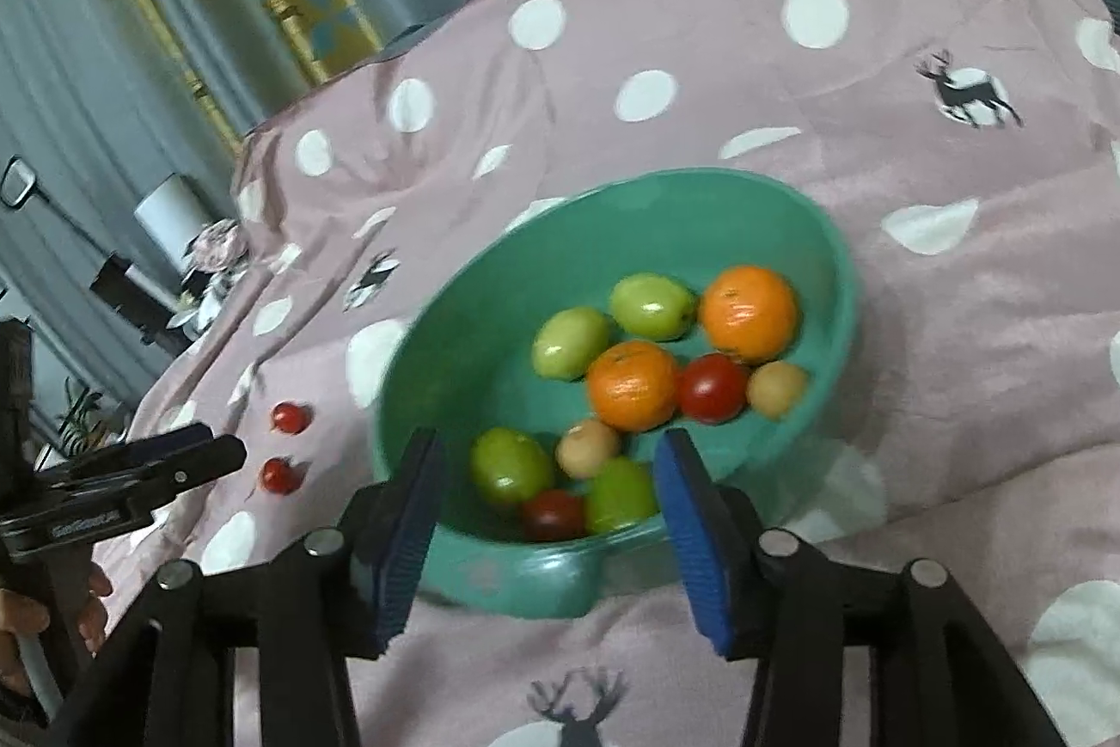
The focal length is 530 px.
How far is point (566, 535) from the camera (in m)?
0.199
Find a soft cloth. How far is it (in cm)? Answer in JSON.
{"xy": [859, 20], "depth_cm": 37.7}
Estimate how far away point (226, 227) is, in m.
0.884
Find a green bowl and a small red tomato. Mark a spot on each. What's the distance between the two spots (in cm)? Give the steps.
Green bowl: pixel (462, 376), depth ≈ 27.5 cm
Small red tomato: pixel (711, 384), depth ≈ 21.5 cm
Gap across the image ≈ 11.5 cm
Depth gap = 27.5 − 21.5 = 6.0 cm
Distance = √(gap across the image² + depth gap²) = √(11.5² + 6.0²) = 13.0 cm
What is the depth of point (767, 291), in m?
0.218
